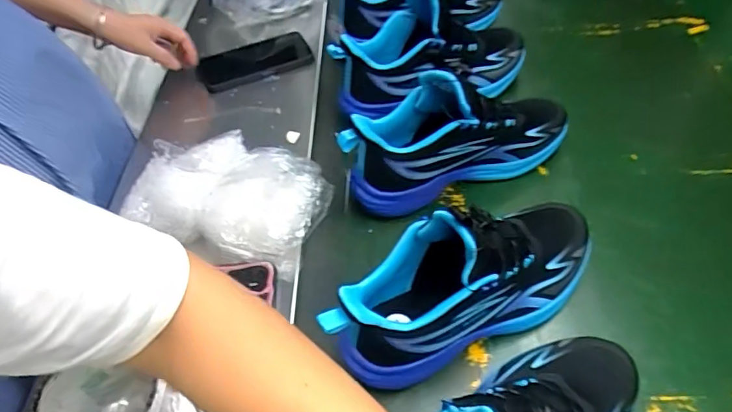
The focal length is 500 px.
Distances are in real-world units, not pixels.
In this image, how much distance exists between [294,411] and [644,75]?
2.546ft

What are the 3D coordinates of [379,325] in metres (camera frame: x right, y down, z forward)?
(0.010, 0.094, 0.394)

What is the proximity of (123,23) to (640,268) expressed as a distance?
707 millimetres

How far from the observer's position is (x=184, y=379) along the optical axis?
266mm

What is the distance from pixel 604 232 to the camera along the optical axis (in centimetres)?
56.8

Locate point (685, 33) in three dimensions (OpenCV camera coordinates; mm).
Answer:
(531, -287, 832)

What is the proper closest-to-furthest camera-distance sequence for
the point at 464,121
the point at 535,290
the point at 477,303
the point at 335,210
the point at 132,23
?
the point at 477,303 → the point at 535,290 → the point at 464,121 → the point at 335,210 → the point at 132,23

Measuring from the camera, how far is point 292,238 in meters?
0.529

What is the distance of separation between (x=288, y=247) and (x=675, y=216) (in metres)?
0.441

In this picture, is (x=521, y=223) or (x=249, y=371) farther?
(x=521, y=223)

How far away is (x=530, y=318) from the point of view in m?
0.481

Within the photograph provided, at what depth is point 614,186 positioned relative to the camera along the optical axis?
604mm

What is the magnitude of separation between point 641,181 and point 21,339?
63.8cm

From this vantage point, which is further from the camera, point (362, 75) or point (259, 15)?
point (259, 15)

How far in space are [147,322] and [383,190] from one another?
349mm

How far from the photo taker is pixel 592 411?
0.387 m

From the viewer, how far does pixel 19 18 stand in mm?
516

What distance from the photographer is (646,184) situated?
61.3cm

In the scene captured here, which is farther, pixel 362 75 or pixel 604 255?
pixel 362 75

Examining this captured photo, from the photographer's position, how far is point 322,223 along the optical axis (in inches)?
22.76

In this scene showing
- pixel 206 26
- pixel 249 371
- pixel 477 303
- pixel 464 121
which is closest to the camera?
pixel 249 371

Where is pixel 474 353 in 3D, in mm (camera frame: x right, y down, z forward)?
(105, 142, 484)

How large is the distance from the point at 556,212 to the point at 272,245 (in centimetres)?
29.8
